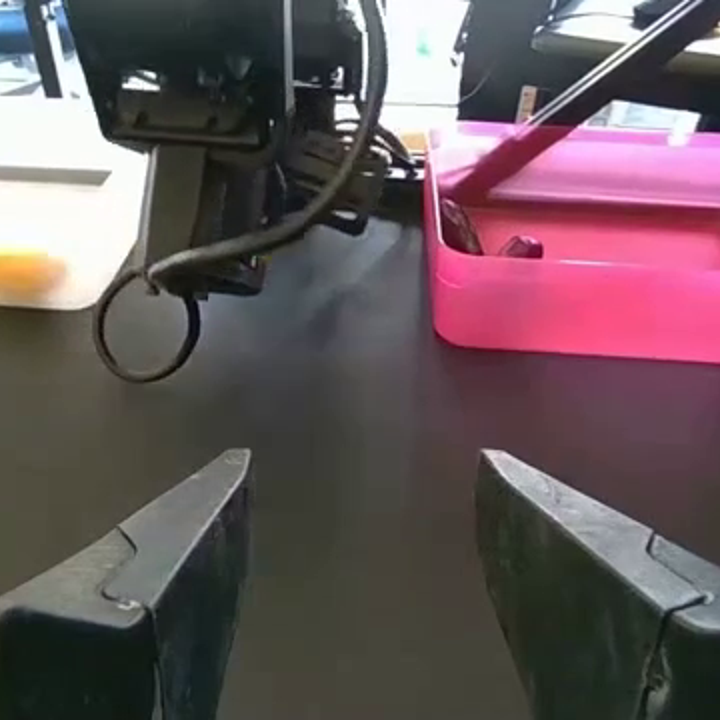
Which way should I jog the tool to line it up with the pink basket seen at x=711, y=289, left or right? right
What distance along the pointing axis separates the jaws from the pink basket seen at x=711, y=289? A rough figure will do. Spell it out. twenty-three centimetres
